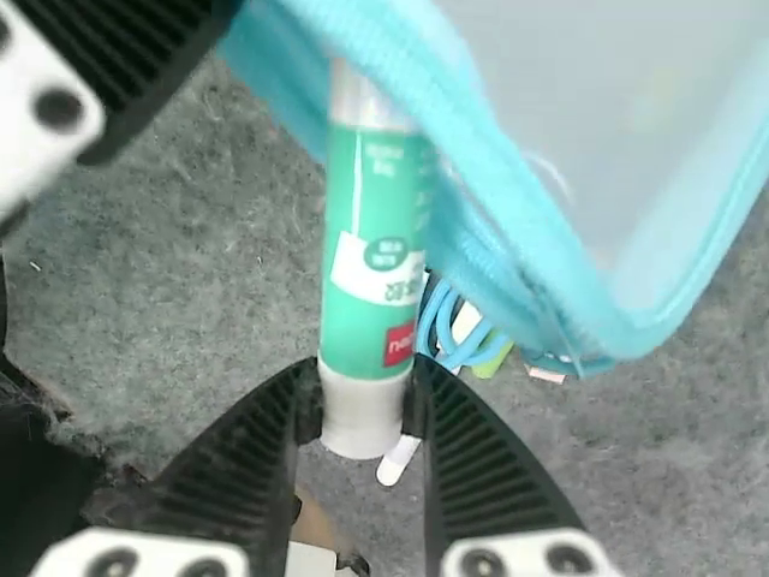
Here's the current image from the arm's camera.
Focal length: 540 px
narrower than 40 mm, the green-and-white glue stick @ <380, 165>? Yes.
